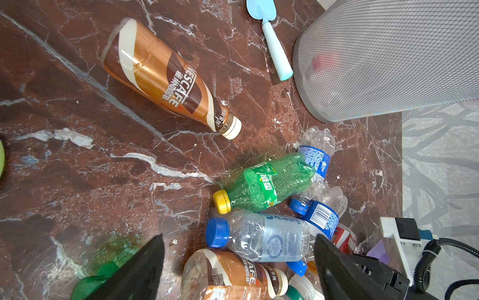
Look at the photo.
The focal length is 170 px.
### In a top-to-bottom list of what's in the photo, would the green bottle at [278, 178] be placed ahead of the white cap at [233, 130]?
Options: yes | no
no

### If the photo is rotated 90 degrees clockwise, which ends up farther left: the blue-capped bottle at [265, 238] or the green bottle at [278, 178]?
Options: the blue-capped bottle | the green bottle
the blue-capped bottle

